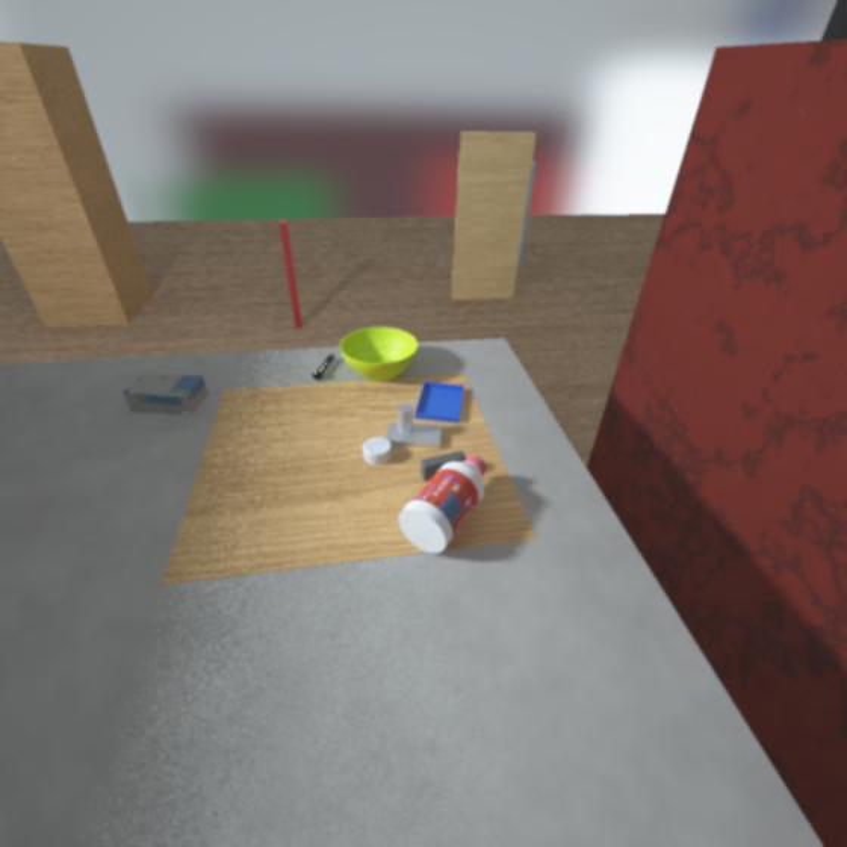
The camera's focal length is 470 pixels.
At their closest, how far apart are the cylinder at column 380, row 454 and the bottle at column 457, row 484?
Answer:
8.9 cm
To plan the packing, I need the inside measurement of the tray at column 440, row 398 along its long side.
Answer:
9.1 cm
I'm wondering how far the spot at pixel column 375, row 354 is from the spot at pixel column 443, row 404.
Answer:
19.2 cm
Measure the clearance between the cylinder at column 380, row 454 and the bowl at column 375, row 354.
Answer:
15.2 cm
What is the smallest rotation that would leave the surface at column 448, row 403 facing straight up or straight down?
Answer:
0°
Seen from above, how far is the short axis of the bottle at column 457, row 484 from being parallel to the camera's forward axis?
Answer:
57°
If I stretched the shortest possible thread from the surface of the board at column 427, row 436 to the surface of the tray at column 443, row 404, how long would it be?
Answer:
2.3 cm
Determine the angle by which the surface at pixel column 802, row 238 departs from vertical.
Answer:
0°
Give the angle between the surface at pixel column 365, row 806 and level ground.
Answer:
0°
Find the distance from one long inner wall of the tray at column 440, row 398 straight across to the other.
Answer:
6.5 cm
